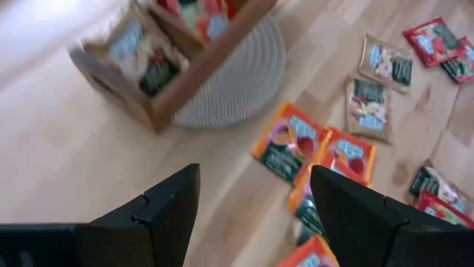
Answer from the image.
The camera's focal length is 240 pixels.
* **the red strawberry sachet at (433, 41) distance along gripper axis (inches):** 11.0
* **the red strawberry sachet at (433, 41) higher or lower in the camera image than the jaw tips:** higher
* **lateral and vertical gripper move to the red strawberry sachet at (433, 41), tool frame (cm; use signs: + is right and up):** 27.6, 6.6
